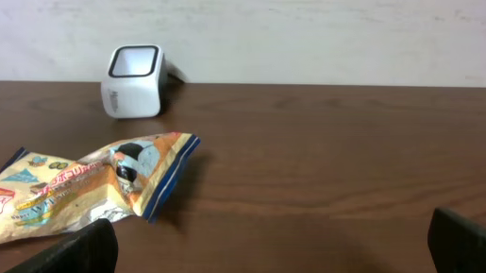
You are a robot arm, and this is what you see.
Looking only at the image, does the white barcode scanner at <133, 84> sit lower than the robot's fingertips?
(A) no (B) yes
A
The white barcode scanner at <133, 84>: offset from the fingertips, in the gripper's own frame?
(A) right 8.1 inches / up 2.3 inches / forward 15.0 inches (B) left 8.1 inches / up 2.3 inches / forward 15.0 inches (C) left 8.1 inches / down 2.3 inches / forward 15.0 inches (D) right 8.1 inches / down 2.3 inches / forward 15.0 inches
C
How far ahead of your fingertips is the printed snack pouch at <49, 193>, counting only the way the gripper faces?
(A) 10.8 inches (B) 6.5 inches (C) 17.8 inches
B
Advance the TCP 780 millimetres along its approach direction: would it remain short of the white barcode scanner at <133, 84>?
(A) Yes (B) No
B
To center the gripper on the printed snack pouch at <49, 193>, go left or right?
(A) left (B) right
A
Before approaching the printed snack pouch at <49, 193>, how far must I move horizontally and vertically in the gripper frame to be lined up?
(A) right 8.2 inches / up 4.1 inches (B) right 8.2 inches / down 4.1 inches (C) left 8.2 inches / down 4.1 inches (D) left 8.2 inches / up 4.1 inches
C
